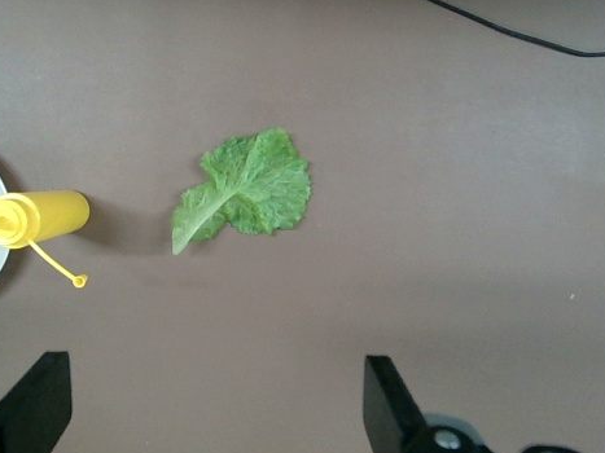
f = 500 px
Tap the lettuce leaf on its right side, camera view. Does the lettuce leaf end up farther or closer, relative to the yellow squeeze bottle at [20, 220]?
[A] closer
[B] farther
[A]

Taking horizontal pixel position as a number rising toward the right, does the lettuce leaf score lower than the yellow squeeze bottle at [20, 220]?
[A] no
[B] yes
[A]

